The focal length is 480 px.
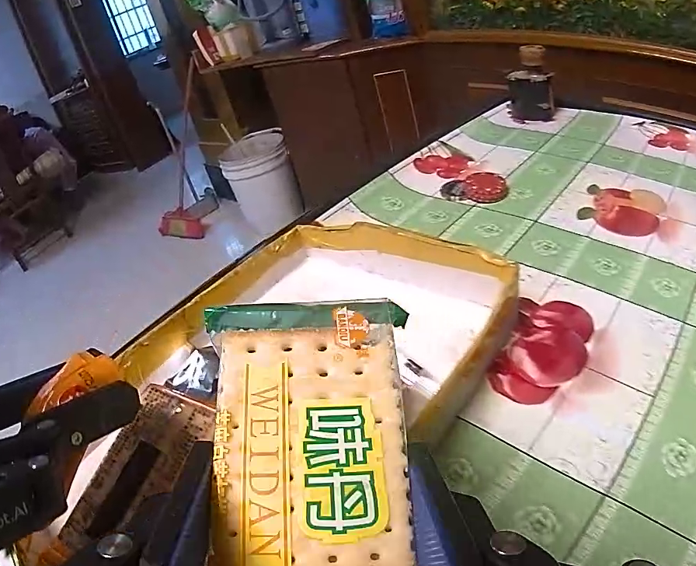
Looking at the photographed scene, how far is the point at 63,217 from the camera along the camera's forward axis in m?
2.93

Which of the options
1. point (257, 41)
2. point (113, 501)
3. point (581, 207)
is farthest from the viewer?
point (257, 41)

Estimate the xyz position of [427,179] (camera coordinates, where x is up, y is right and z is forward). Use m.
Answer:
(0.103, 0.079, 0.465)

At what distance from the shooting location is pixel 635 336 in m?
0.25

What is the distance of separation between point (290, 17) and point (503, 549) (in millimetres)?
1782

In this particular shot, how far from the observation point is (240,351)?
12.4cm

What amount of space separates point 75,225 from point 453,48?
2.77 meters

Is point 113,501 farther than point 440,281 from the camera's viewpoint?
No

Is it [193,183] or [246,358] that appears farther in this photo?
[193,183]

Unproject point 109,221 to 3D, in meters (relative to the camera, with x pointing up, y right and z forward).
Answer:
(0.416, -1.498, 2.764)

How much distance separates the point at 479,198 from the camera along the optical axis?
0.41 meters

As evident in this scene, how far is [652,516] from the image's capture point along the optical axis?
167mm

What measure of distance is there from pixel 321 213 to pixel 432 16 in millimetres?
1199

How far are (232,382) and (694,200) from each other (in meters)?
0.43

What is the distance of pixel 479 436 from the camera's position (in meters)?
0.23

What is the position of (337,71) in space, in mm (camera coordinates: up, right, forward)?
(670, -22, 1415)

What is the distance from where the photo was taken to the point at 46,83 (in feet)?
12.10

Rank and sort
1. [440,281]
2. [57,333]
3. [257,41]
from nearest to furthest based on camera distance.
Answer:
[440,281], [257,41], [57,333]

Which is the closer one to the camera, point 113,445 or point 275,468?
point 275,468

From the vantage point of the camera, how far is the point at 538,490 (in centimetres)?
19.7

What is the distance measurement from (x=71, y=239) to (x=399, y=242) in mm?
3052

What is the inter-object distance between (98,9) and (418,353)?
152.76 inches

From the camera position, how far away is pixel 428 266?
0.31 m
